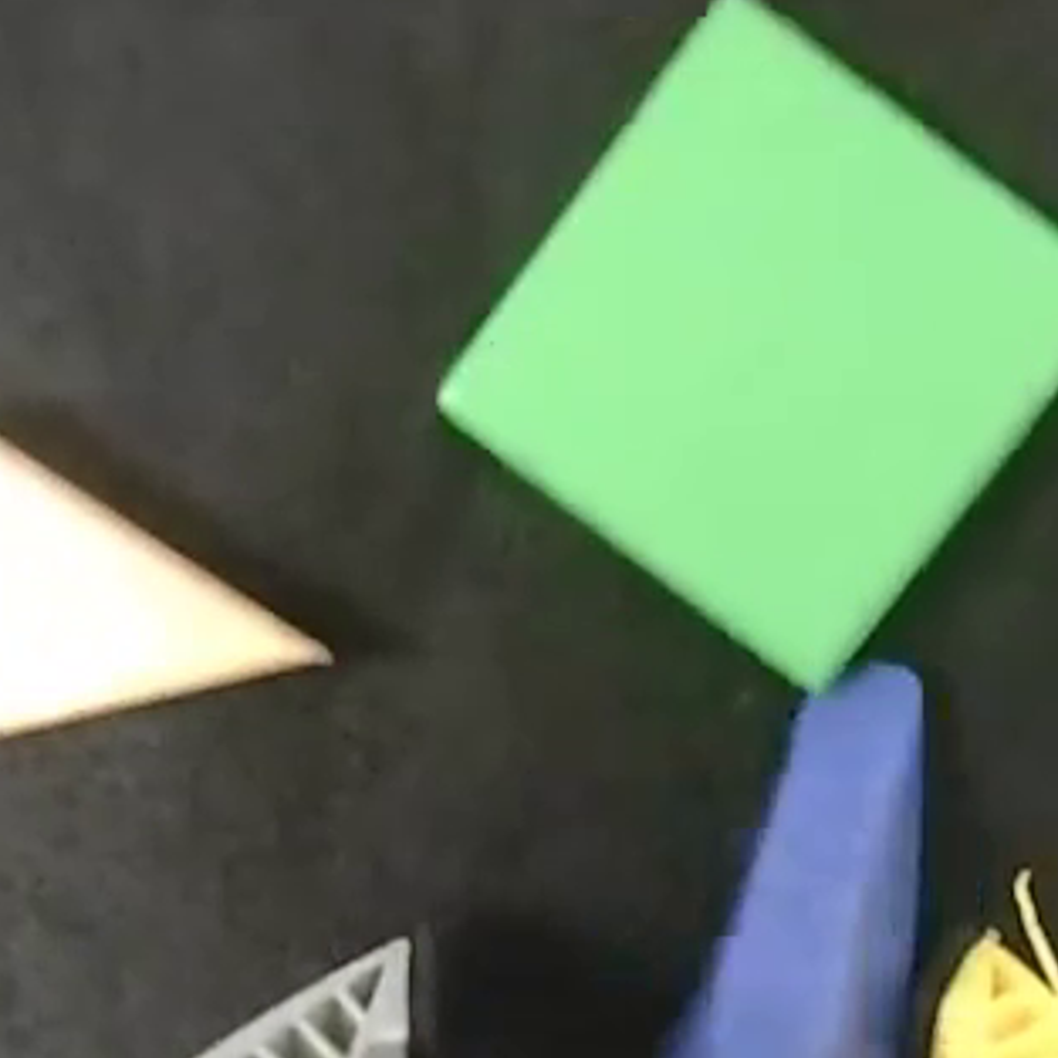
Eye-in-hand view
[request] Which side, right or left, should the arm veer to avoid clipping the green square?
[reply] Left.
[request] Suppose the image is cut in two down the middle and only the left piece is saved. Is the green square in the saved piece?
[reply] No.
